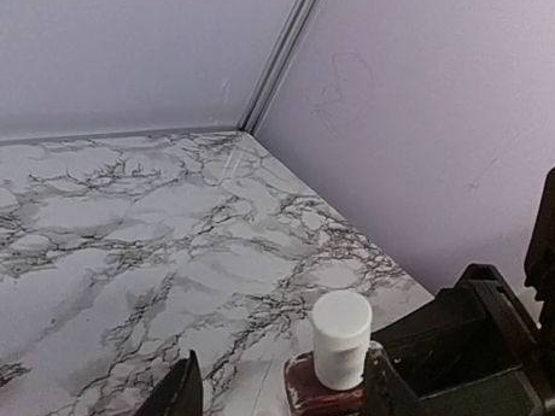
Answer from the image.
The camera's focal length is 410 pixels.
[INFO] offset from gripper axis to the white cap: 0.015 meters right; 0.013 meters up.
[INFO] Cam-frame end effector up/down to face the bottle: Down.
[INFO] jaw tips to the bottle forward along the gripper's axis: 0.010 meters.
